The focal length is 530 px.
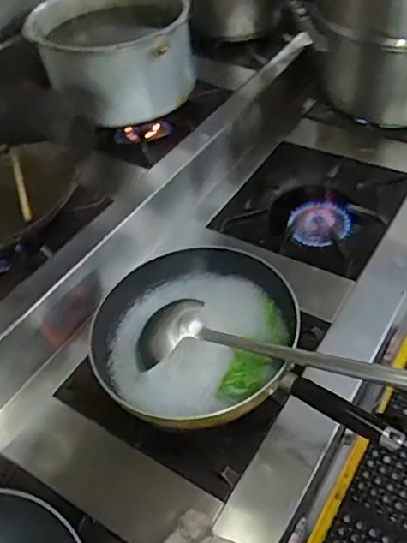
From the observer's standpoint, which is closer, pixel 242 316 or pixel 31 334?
pixel 242 316

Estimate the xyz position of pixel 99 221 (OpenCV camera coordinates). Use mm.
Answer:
(-186, -92, 984)

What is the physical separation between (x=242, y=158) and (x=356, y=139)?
0.857ft

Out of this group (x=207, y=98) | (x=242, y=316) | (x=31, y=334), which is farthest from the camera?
(x=207, y=98)

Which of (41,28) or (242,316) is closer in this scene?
(242,316)

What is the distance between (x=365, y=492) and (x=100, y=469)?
939 mm

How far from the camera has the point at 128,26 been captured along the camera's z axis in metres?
1.035

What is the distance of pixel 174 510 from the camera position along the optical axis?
0.682m

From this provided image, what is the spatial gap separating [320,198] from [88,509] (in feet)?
2.306

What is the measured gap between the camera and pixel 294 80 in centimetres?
114.0

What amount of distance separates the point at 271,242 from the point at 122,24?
509 mm

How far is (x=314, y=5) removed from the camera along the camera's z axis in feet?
3.636

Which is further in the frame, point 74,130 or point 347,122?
point 347,122

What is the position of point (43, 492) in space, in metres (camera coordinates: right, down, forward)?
(-0.204, 0.284, 0.712)

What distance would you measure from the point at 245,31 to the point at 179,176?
1.782 feet

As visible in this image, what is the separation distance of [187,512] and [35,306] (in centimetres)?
43.3

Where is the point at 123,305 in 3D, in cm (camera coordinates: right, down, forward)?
(-11.9, 5.0, 82.0)

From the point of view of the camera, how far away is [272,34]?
1.315 meters

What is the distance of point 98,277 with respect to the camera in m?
0.981

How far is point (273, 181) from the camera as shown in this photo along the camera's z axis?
1.051 meters

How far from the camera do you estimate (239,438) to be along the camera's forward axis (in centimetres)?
72.5

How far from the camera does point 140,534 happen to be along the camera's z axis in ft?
2.174

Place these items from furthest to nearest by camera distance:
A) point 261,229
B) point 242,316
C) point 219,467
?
point 261,229 > point 242,316 > point 219,467
